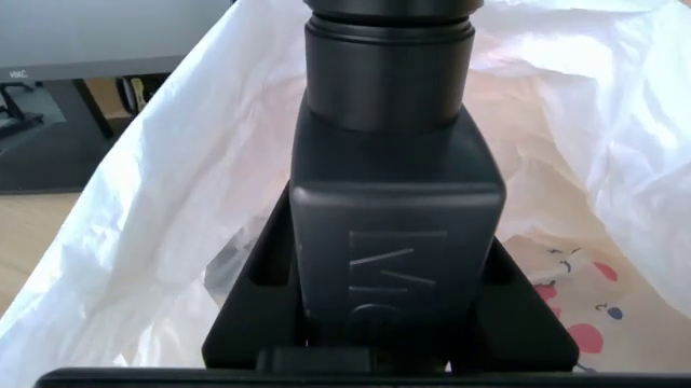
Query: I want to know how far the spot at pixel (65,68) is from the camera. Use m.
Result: 0.387 m
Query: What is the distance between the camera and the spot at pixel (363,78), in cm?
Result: 6.0 cm
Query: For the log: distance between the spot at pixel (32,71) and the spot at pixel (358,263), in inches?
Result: 20.3 in
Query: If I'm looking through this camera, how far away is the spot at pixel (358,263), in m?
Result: 0.064 m
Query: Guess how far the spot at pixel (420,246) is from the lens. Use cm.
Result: 6.1 cm
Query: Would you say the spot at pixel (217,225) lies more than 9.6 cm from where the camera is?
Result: Yes
